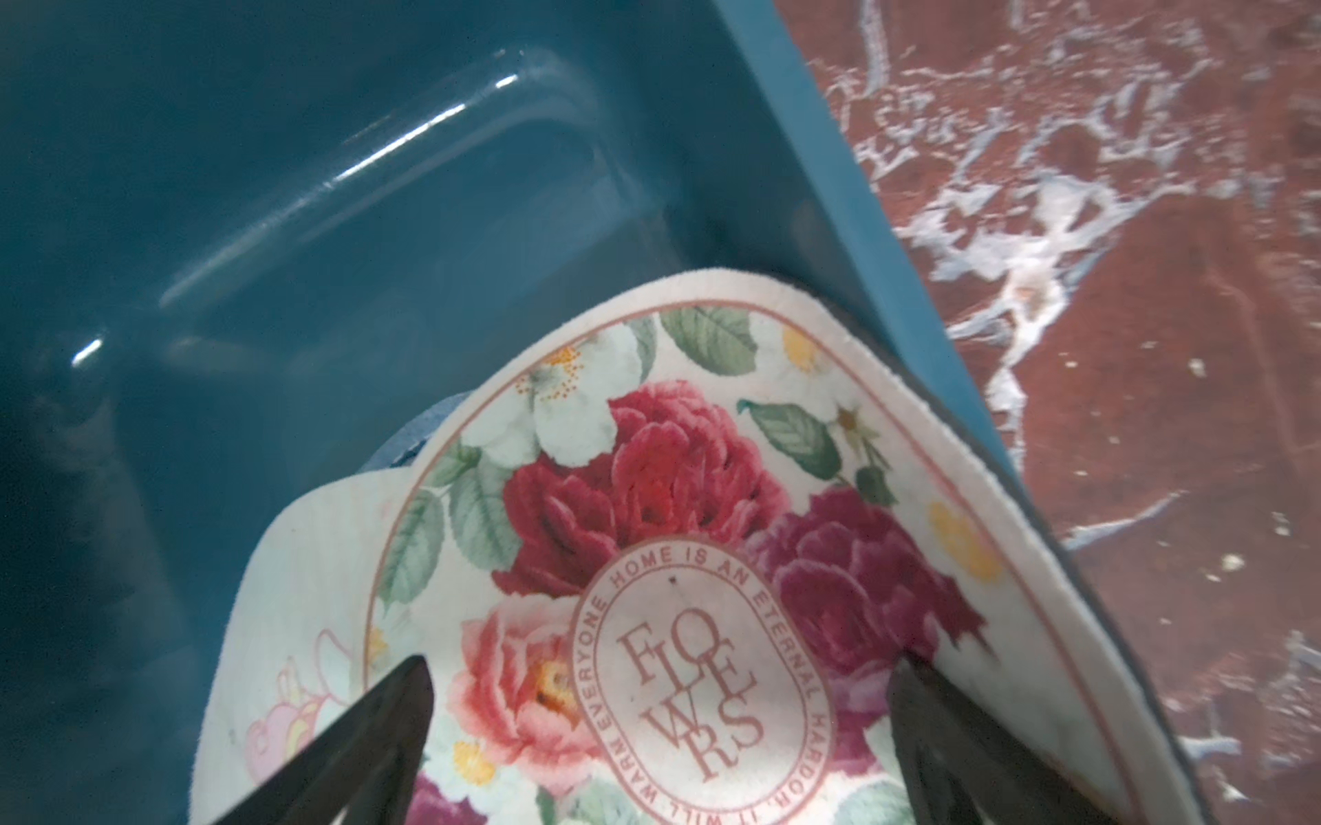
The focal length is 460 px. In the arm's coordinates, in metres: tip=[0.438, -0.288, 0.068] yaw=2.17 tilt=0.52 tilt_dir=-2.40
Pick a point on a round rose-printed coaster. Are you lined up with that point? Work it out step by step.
Round rose-printed coaster: at (630, 554)
Spot straight below the gripper: (660, 664)
Gap right in the picture: about -0.006 m
Gap up in the picture: about 0.021 m
Picture right, in the arm's axes = (cos(yaw), sin(yaw)) = (cos(2.17), sin(2.17)) = (-0.564, 0.826)
Picture up, in the arm's axes = (-sin(yaw), cos(yaw)) = (-0.826, -0.564)
Move = gap right * picture right + gap up * picture up = -0.006 * (-0.564, 0.826) + 0.021 * (-0.826, -0.564) = (-0.014, -0.017) m
Goal = tip + move = (0.438, -0.288) + (-0.014, -0.017) = (0.424, -0.305) m
Distance to move = sqrt((-0.014)^2 + (-0.017)^2) = 0.022 m
Lined up (within 0.02 m)? 0.022 >= 0.02, so no
